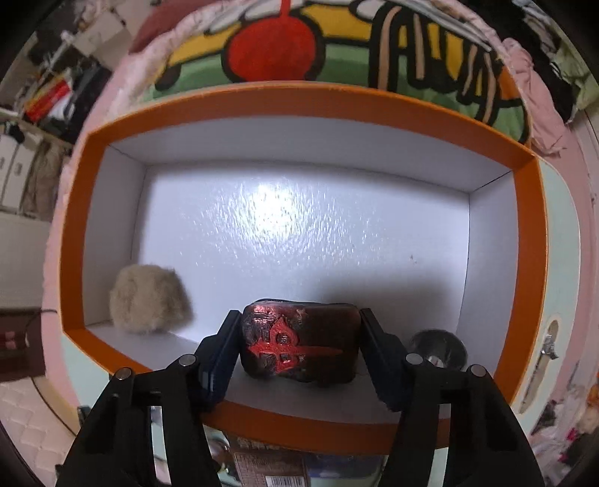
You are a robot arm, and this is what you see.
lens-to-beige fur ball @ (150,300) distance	12.2 cm.
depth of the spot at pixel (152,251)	14.1 cm.
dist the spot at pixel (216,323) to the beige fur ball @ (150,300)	4.6 cm.
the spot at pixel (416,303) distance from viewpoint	11.7 cm.
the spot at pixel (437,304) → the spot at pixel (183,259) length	15.9 cm.
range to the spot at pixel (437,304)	11.5 cm.
